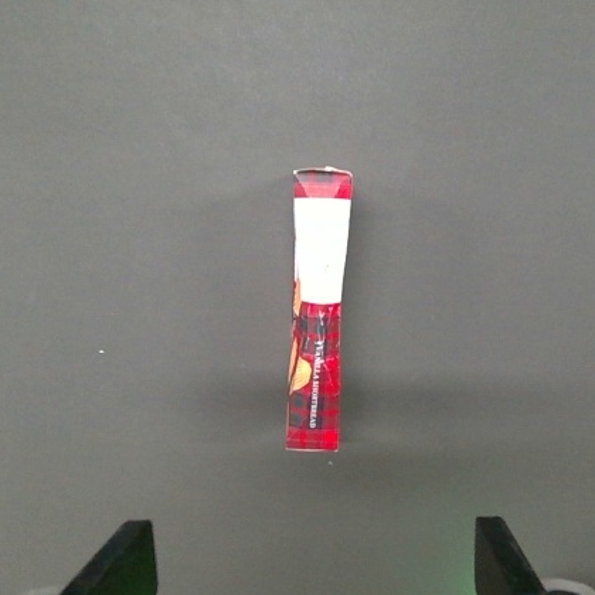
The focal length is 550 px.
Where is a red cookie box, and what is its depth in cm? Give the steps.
Position in the image: (320, 313)
Opposite edges: (311, 451), (323, 168)
Size in the image = √((323 - 311)² + (451 - 168)²) = 283 px
True size ≈ 21.3 cm
Distance from the camera = focal length · true size / size in the image = 550 · 21.3 / 283 = 41.4 cm
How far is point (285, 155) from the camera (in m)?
0.47
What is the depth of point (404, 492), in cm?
56.2
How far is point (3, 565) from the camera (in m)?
0.56
